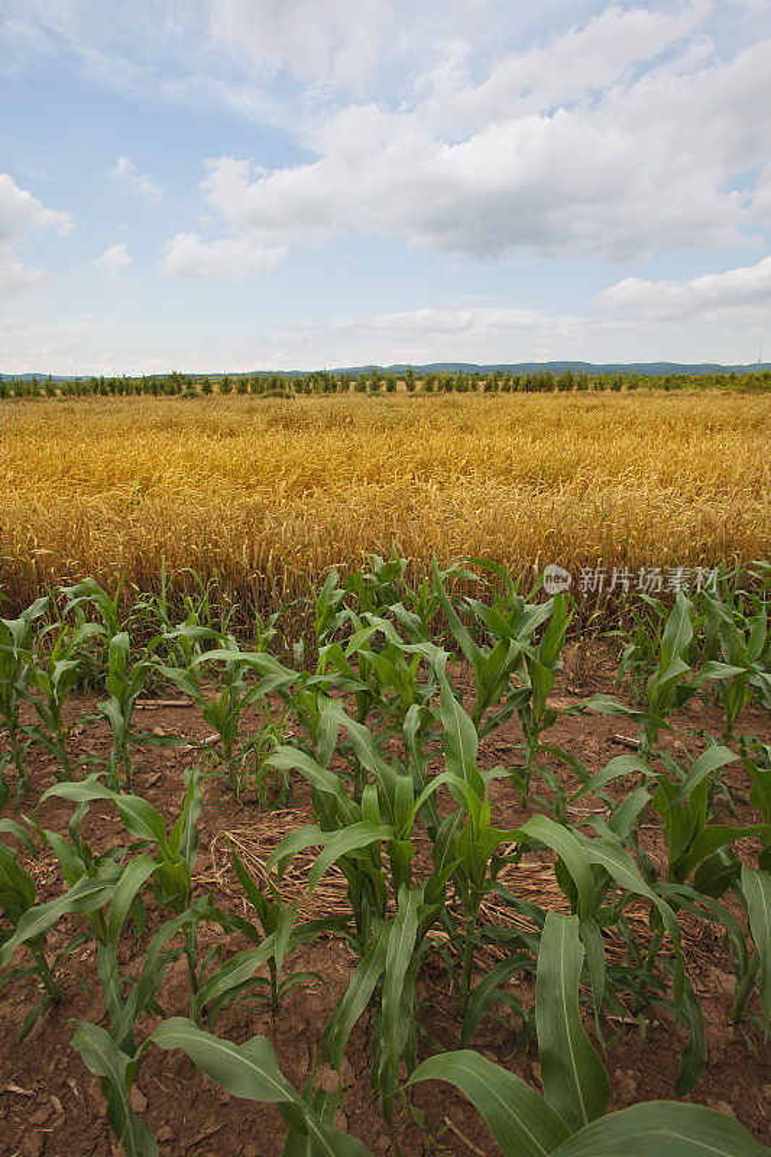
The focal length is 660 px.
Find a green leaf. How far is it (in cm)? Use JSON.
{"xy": [566, 1027], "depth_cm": 88.4}
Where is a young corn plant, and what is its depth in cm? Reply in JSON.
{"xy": [148, 864], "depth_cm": 113.3}
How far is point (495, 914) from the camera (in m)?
1.48
